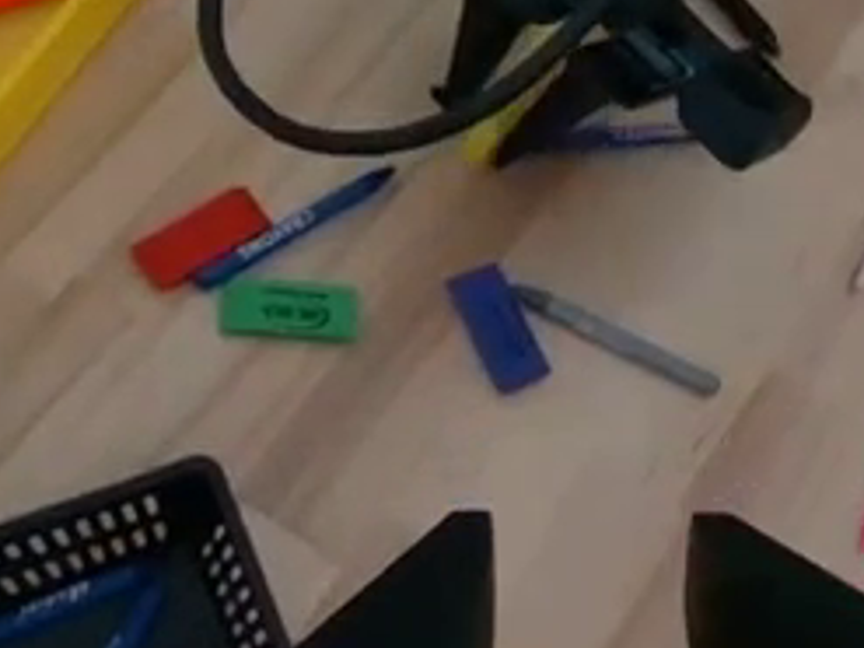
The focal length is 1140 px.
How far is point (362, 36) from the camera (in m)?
0.46
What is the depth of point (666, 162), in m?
0.47
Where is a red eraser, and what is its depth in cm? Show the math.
Location: (229, 218)
Edge pixels: (144, 271), (256, 205)
Span in the image = sqrt((256 - 144)^2 + (271 - 205)^2) = 130 px
Physical span ≈ 4.7 cm
Distance from the camera = focal length * physical span / span in the image = 1140 * 4.7 / 130 = 41.2 cm
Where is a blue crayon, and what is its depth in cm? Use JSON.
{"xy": [362, 190], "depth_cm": 43.2}
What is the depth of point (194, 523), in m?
0.36
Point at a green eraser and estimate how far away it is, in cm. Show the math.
Location: (299, 313)
Edge pixels: (221, 305), (357, 315)
Span in the image = sqrt((357 - 221)^2 + (315 - 305)^2) = 136 px
Physical span ≈ 4.9 cm
Distance from the camera = focal length * physical span / span in the image = 1140 * 4.9 / 136 = 41.1 cm
